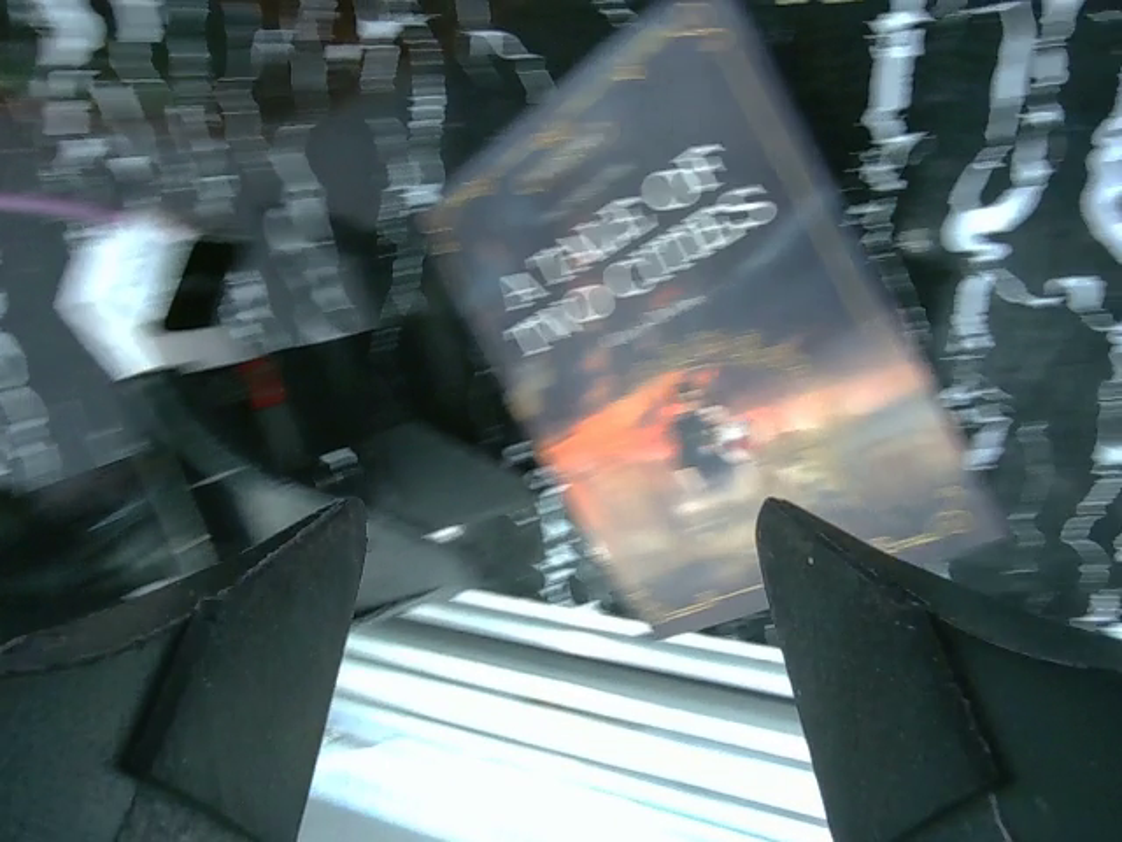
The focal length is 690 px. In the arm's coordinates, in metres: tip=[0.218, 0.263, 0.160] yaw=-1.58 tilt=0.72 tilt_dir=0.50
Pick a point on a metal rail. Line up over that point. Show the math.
Metal rail: at (497, 718)
Where the gripper would land: (702, 394)
Error right in the picture ≈ -0.109 m
Error up in the picture ≈ -0.193 m
Picture right, in the arm's axes = (cos(yaw), sin(yaw)) = (cos(-1.58), sin(-1.58)) = (-0.009, -1.000)
Picture up, in the arm's axes = (-sin(yaw), cos(yaw)) = (1.000, -0.009)
Move = error right × picture right + error up × picture up = -0.109 × (-0.009, -1.000) + (-0.193) × (1.000, -0.009) = (-0.192, 0.111) m
New position = tip + move = (0.218, 0.263) + (-0.192, 0.111) = (0.026, 0.374) m
Length of the move = √((-0.192)² + 0.111²) = 0.222 m
Already lined up (within 0.02 m)? 0.222 ≥ 0.02, so no
